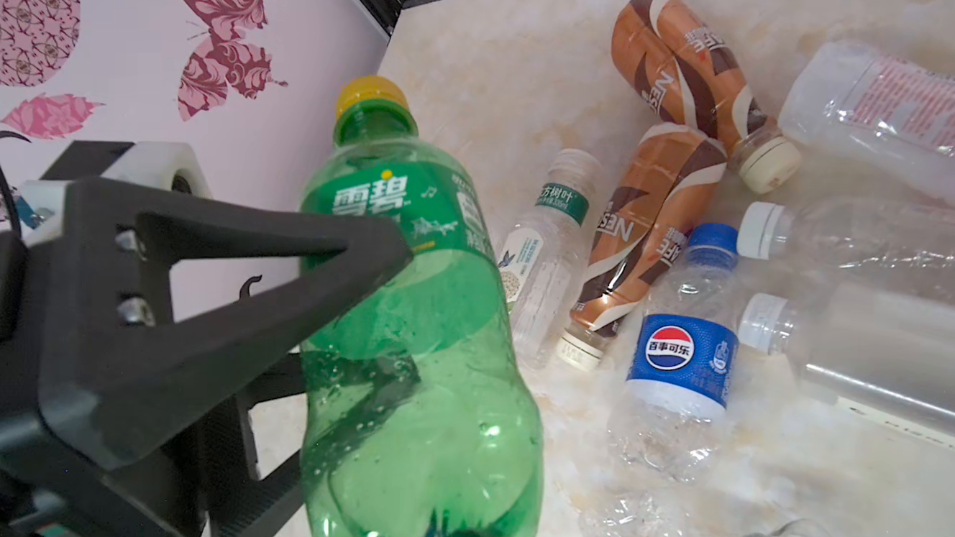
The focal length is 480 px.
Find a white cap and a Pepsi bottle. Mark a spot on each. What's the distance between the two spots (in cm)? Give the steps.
White cap: at (764, 305), depth ≈ 27.8 cm
Pepsi bottle: at (692, 333), depth ≈ 28.4 cm
Offset across the image ≈ 4.1 cm
Depth offset = 28.4 − 27.8 = 0.6 cm
Straight-line distance = √(offset across the image² + depth offset²) = √(4.1² + 0.6²) = 4.1 cm
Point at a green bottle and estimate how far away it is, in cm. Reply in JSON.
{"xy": [424, 423], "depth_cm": 11.4}
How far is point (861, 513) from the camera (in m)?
0.262
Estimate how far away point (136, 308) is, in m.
0.098
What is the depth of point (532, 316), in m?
0.364
